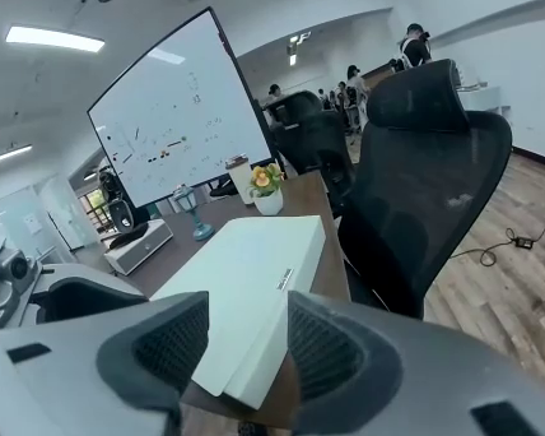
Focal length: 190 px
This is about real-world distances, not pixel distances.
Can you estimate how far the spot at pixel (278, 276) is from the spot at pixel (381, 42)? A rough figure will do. 4.3 metres
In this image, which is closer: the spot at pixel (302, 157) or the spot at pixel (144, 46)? the spot at pixel (302, 157)
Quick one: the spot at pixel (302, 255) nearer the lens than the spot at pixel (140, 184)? yes
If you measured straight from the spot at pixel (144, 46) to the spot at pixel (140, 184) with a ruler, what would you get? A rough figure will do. 2.9 metres
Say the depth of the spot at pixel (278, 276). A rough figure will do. 0.3 metres
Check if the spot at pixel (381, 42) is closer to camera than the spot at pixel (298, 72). yes
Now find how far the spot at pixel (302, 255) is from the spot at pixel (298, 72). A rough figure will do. 4.8 metres
